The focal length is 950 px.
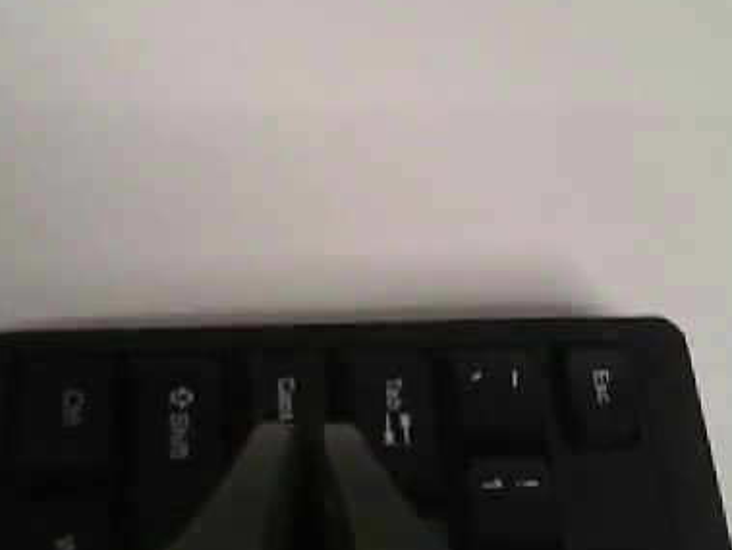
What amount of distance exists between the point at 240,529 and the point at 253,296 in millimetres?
110

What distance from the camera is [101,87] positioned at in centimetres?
20.9

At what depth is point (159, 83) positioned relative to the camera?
21.2 cm

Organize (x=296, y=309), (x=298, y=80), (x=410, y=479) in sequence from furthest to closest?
(x=298, y=80) → (x=296, y=309) → (x=410, y=479)

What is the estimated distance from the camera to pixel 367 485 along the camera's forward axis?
9.9cm

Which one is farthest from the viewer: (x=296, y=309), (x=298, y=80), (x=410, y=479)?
(x=298, y=80)

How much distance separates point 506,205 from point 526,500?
0.236 feet

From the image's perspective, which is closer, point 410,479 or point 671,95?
point 410,479

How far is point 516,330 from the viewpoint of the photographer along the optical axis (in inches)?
7.14

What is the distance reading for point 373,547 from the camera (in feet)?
0.280

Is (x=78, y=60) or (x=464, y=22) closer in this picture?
(x=78, y=60)

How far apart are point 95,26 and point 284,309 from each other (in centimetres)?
8.1

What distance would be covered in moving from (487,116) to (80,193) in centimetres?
9.3

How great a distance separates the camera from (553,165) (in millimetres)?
219

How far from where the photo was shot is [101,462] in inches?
6.25

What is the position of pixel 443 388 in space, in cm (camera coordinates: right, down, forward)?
(1.4, 2.1, 17.3)

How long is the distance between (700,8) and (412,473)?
147 millimetres

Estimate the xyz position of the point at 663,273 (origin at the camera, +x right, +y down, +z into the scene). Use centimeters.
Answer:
(6.4, 0.0, 21.3)

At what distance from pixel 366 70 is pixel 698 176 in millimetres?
79

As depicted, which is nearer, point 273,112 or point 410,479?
point 410,479

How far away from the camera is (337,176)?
209 mm

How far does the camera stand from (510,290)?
0.672ft

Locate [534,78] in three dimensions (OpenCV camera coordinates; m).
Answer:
(0.039, -0.046, 0.228)
